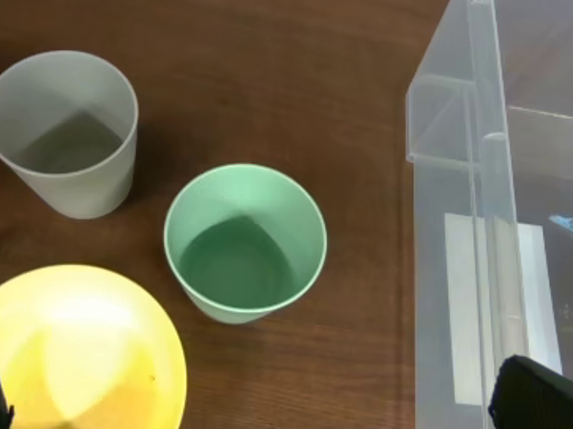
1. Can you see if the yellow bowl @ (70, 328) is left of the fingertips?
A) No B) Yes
B
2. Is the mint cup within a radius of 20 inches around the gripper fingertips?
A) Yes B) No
A
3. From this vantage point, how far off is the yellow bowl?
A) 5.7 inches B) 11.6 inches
B
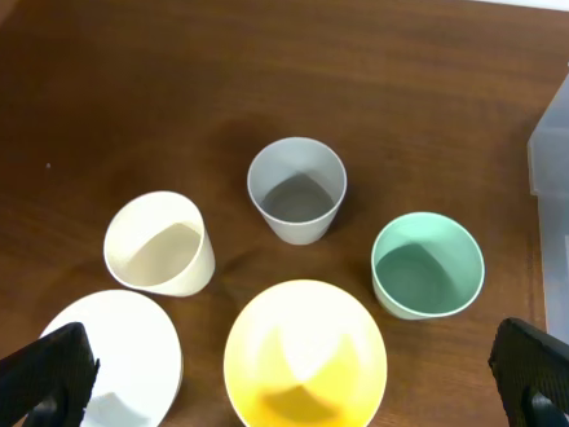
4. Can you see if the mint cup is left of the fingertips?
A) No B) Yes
A
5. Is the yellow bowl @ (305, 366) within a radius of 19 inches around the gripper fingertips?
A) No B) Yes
B
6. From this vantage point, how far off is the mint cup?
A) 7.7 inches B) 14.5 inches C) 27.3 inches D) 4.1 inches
B
